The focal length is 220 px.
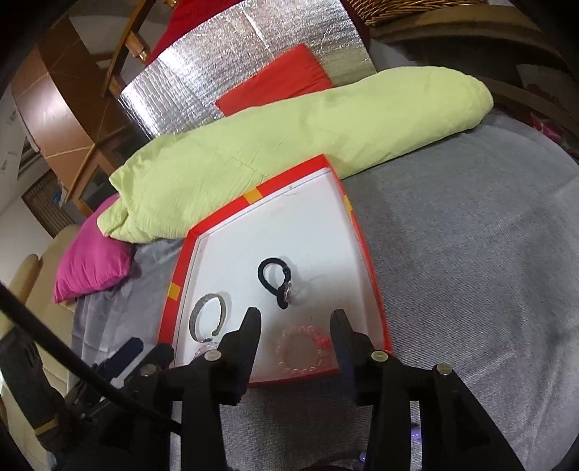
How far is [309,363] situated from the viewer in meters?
0.16

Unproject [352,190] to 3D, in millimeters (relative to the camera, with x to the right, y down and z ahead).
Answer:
(77, -84, 274)

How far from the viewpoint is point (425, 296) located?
0.15 meters

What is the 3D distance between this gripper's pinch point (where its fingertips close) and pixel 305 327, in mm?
54

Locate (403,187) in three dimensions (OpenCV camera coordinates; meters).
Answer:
(0.131, -0.080, 0.233)

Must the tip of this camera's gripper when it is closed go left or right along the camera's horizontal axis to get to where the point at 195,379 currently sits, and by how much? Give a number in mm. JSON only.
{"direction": "left", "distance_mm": 36}

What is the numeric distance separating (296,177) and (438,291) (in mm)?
239

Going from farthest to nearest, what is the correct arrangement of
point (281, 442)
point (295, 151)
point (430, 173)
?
1. point (295, 151)
2. point (430, 173)
3. point (281, 442)

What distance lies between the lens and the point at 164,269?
0.43 m

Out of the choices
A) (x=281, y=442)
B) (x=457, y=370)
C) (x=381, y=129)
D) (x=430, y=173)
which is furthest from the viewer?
(x=381, y=129)

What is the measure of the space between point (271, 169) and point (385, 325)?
0.27m

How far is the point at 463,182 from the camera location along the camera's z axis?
0.633 feet

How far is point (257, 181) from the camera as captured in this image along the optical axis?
12.55 inches

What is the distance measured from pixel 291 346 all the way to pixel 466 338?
138mm

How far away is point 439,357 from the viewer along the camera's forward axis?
11.6cm

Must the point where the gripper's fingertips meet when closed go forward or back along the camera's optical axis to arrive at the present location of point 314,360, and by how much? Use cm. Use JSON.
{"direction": "forward", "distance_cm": 2.7}

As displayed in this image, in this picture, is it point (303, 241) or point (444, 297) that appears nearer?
point (444, 297)

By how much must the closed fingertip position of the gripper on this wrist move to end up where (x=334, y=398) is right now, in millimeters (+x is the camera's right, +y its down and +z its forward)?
(29, 66, 5)

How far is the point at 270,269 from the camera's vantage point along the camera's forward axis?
23.7 cm

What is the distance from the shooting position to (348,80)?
2.044ft

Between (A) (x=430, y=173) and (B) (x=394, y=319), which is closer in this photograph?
(B) (x=394, y=319)

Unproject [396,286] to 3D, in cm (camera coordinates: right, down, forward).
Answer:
(8.4, 2.6, 16.7)

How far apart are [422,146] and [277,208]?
0.24 meters

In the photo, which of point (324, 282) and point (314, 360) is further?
point (324, 282)

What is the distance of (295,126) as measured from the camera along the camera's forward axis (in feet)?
0.92

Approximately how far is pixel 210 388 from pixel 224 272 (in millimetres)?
228

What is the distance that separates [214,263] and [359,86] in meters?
0.37
